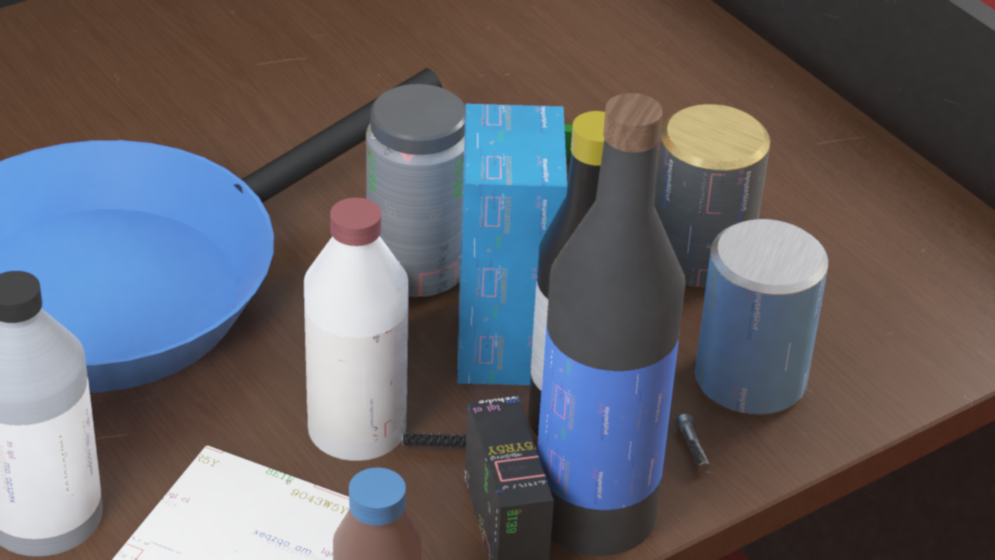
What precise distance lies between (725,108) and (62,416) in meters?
0.51

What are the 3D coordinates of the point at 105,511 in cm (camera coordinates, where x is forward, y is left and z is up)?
(127.7, 23.9, -14.1)

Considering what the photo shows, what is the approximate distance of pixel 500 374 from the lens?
1371 millimetres

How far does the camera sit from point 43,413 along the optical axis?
1.18 metres

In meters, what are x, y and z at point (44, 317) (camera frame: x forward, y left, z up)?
(1.175, 0.254, -0.021)

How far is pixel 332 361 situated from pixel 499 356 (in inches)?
5.40

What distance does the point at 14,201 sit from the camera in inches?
58.04

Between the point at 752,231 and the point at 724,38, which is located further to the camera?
the point at 724,38

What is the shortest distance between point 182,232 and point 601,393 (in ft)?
1.39

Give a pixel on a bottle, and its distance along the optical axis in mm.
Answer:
(612, 348), 1157 mm

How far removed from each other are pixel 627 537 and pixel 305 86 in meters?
0.53

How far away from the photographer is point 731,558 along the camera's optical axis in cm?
209.7

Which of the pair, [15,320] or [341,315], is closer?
[15,320]

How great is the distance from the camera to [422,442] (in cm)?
132.2

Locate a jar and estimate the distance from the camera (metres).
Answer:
(419, 181), 1.372 metres

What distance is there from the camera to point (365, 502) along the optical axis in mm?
1103

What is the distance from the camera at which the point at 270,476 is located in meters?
1.28

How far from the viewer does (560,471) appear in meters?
1.23

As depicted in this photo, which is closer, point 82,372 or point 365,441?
point 82,372
